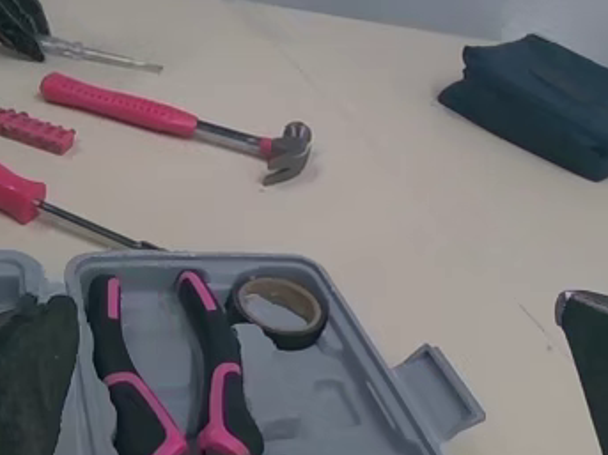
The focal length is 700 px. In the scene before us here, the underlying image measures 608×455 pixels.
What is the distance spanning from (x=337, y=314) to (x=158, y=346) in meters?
0.079

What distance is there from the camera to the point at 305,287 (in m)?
0.314

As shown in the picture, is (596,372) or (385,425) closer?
(596,372)

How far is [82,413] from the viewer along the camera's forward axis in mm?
223

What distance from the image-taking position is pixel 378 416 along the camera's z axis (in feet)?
0.847

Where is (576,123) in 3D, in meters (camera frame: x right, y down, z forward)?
(0.241, -0.092, 0.624)

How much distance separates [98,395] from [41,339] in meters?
0.153

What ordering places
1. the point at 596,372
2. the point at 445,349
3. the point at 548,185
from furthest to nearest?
1. the point at 548,185
2. the point at 445,349
3. the point at 596,372

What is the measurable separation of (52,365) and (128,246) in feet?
0.816

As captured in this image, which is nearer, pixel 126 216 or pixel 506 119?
pixel 126 216

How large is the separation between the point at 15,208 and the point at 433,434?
219mm

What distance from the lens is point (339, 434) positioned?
24.5 cm

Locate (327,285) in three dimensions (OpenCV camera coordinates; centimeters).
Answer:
(1.0, 2.6, 30.9)

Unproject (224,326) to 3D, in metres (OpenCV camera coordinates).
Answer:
(-0.031, 0.038, 0.267)

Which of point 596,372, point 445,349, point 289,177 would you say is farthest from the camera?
point 289,177

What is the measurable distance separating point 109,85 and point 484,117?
0.360m

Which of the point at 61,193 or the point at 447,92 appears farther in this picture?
the point at 447,92

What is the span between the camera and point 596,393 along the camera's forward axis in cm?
9.2

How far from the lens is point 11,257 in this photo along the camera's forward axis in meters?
0.269

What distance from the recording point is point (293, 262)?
1.041ft

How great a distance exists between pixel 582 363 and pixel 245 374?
0.571ft

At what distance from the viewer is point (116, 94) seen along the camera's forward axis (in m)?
0.453

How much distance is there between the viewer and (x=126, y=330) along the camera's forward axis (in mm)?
270
